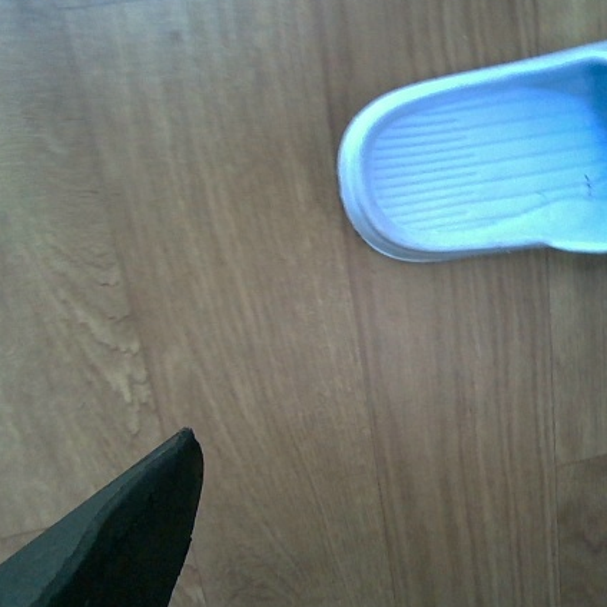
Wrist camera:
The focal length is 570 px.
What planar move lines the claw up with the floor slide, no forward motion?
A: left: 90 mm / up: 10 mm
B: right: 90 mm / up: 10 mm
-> B
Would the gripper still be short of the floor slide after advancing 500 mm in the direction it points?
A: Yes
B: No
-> B
